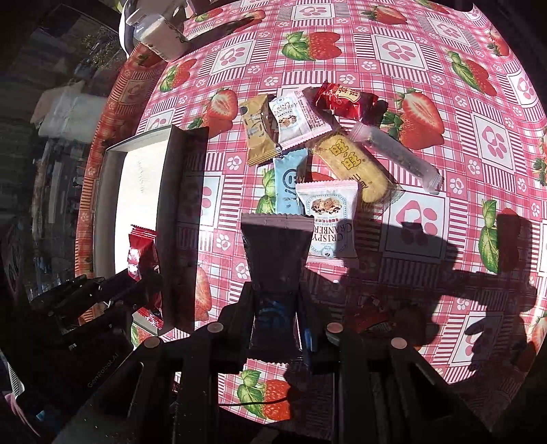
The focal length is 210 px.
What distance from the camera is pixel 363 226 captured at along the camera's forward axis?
199mm

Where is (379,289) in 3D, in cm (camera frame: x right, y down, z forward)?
(10.8, 6.0, 19.2)

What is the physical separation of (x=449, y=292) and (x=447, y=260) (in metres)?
0.037

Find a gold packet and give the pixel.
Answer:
[258, 133]

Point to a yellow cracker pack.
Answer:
[352, 164]

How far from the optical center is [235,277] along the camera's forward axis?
0.248 m

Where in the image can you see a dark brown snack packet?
[275,252]

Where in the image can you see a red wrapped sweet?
(345, 99)

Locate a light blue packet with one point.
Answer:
(287, 180)

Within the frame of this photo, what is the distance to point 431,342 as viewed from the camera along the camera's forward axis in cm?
16.8

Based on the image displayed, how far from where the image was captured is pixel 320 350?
74mm

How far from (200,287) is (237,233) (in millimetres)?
93

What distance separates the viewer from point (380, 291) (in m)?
0.192

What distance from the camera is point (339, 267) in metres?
0.206

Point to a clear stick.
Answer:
[392,153]

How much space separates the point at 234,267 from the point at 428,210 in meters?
0.229

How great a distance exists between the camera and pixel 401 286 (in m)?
0.185

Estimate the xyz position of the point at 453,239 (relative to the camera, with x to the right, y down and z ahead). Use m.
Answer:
(0.189, 0.010, 0.165)

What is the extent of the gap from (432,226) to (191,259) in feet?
0.968

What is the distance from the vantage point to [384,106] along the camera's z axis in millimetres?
188
